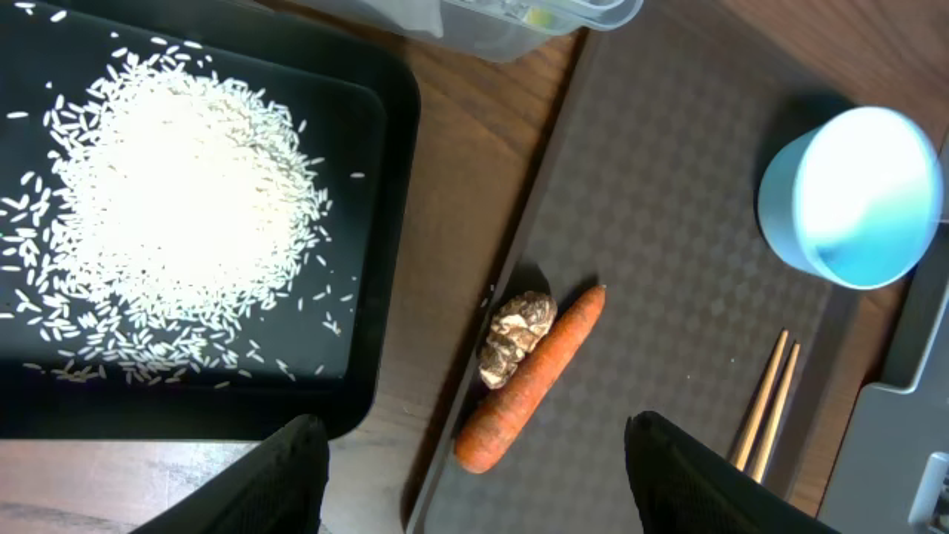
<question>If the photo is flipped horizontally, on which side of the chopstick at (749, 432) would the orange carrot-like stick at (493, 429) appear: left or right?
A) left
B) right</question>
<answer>B</answer>
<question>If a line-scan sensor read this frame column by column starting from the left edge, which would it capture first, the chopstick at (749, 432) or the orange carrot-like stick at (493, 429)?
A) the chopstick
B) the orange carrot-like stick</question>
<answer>B</answer>
